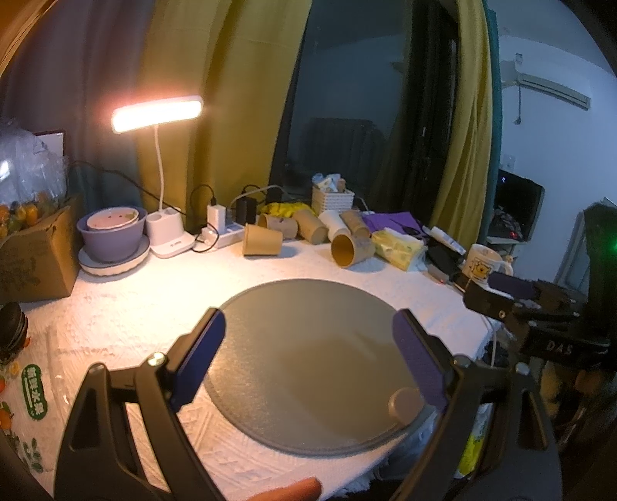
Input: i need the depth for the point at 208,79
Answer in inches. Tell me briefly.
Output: The point at 208,79 is at a depth of 15.6 inches.
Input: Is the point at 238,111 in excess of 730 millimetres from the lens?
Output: No
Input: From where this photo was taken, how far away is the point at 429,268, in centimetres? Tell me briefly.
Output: The point at 429,268 sits 50.5 centimetres from the camera.
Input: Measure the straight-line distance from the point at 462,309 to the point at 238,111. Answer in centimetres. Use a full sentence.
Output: The actual distance between the point at 462,309 and the point at 238,111 is close to 65.1 centimetres.
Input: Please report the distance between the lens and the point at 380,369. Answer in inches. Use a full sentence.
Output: The point at 380,369 appears at a camera distance of 10.5 inches.
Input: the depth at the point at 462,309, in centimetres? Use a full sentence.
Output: The z-distance from the camera to the point at 462,309 is 39.6 centimetres.
